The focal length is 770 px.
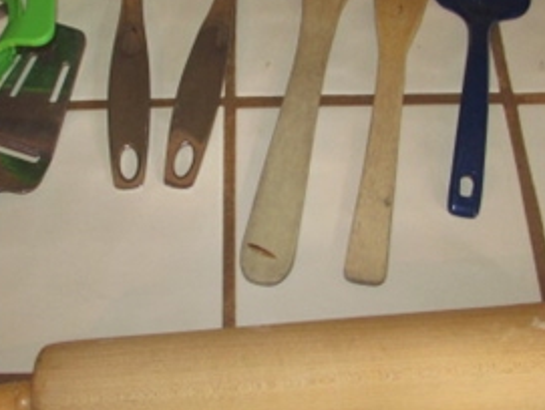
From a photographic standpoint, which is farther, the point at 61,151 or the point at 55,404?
the point at 61,151

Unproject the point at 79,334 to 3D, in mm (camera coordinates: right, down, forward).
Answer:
(-104, 69, 420)

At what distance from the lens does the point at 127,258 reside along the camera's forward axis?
0.44m

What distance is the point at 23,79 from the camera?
478 millimetres

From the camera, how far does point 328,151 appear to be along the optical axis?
470 millimetres

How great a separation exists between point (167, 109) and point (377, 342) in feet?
0.68

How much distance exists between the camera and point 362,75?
1.62 feet

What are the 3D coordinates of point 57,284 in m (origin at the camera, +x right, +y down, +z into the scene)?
(-0.12, 0.04, 0.43)

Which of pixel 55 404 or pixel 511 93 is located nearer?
pixel 55 404

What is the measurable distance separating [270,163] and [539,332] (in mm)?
171

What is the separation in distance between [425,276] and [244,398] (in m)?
0.14

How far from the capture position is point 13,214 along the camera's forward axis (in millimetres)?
453

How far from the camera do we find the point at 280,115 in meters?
0.47

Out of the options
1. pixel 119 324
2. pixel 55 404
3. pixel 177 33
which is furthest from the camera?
pixel 177 33

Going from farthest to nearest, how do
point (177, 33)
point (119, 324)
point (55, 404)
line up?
1. point (177, 33)
2. point (119, 324)
3. point (55, 404)

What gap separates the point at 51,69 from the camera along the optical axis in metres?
0.48

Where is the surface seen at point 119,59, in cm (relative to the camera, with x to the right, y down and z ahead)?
(-10, -9, 48)

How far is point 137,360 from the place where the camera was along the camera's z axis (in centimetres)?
35

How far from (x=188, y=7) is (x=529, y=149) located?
24cm

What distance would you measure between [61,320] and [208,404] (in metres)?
0.12

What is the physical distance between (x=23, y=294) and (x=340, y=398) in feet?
0.62

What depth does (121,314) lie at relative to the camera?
1.40ft

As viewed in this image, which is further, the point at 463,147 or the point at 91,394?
the point at 463,147
